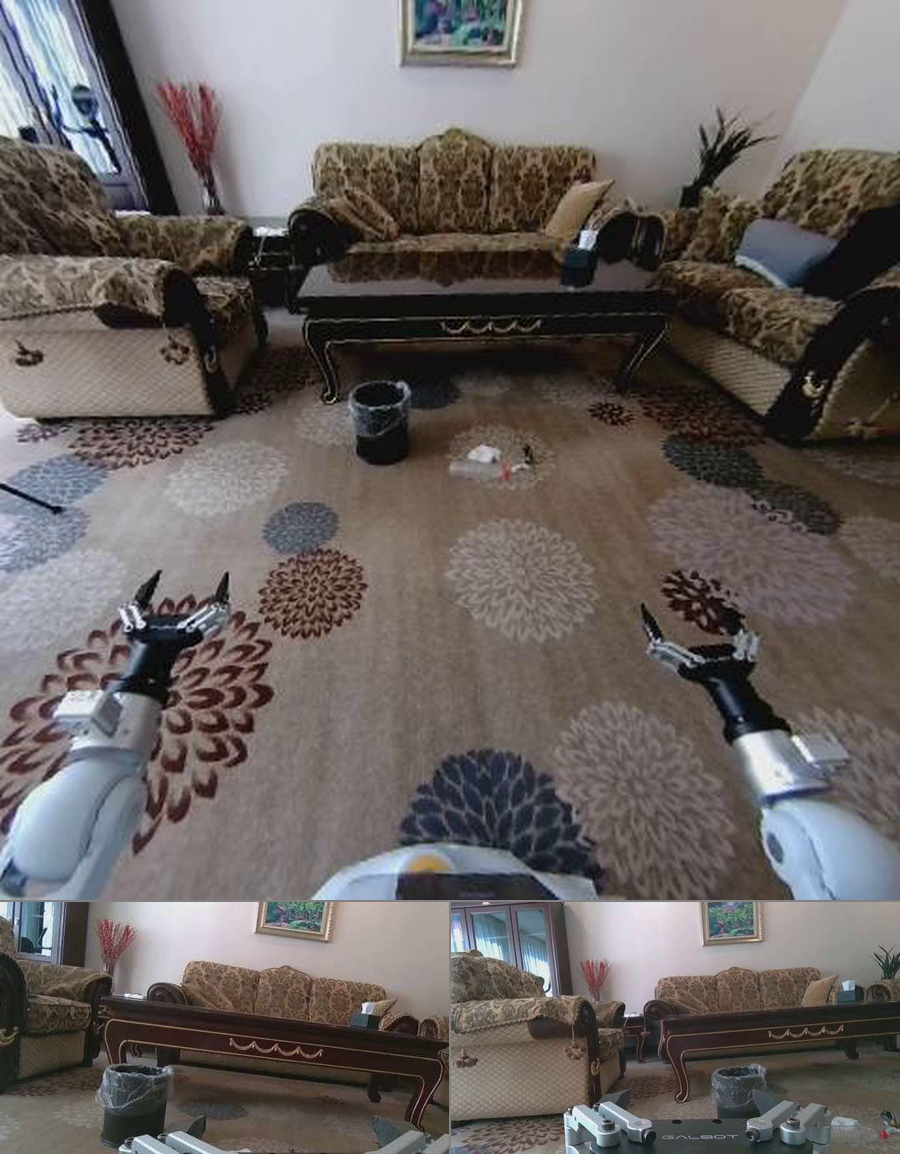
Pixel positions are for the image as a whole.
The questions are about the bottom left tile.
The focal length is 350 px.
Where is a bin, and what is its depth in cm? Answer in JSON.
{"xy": [135, 1103], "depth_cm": 116.7}
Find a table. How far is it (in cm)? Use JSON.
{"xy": [277, 1041], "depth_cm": 165.4}
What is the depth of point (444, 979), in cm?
369.1
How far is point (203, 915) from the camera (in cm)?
362.0
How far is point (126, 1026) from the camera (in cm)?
163.7
